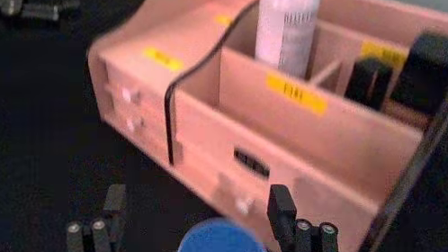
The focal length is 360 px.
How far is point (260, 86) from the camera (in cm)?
28.9
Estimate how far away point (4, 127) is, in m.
0.392
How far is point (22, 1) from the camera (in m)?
0.359
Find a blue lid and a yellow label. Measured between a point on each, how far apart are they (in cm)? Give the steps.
Blue lid: pixel (216, 243), depth ~ 21.6 cm
Yellow label: pixel (312, 102), depth ~ 25.6 cm
Difference in the image plane ~ 11.2 cm
Depth difference = 25.6 - 21.6 = 4.0 cm
Straight-line distance = sqrt(difference in the image plane**2 + depth difference**2) = sqrt(11.2**2 + 4.0**2) = 11.9 cm
